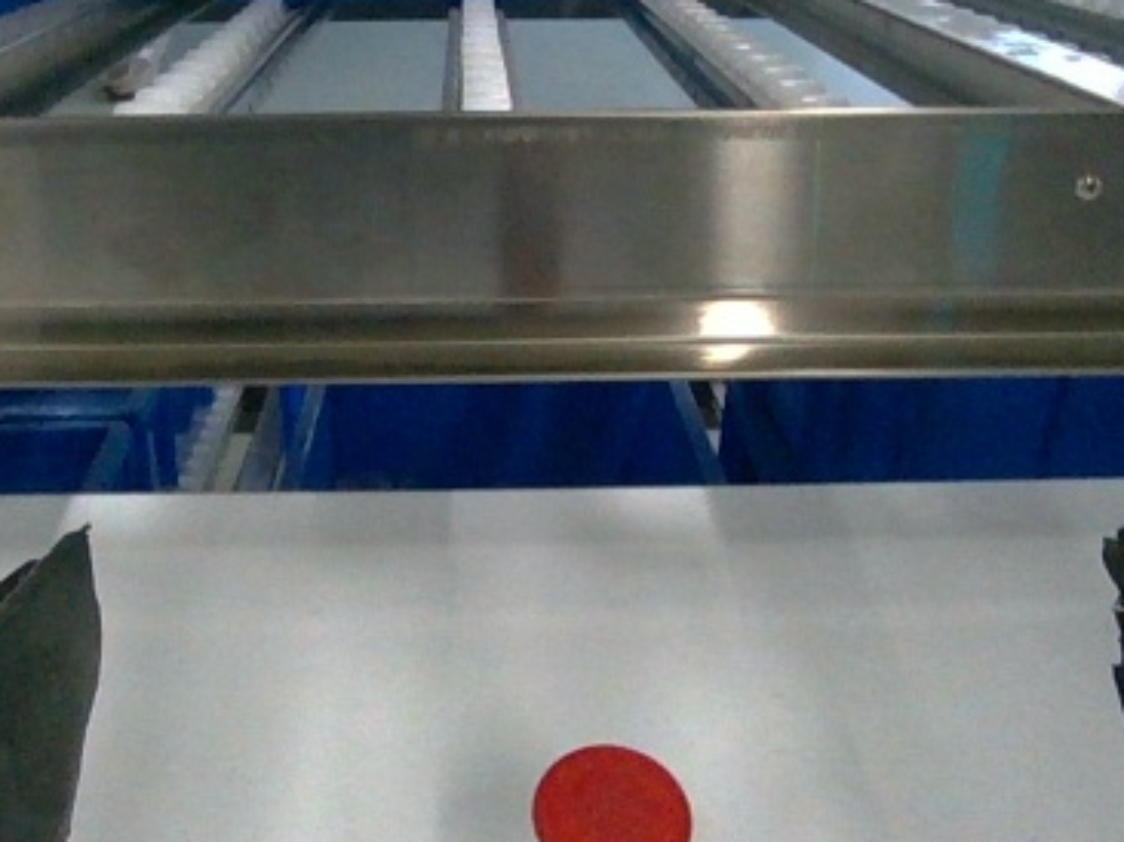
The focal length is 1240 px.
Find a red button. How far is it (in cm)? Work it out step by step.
Location: (615, 818)
Endpoints: (532, 818), (689, 818)
Size in the image = 689 − 532 = 157 px
Actual size ≈ 3.8 cm
Depth = focal length × actual size / size in the image = 1240 × 3.8 / 157 = 30.0 cm
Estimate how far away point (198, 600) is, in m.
0.468
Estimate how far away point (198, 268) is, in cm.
42.5
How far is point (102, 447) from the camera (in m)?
1.052
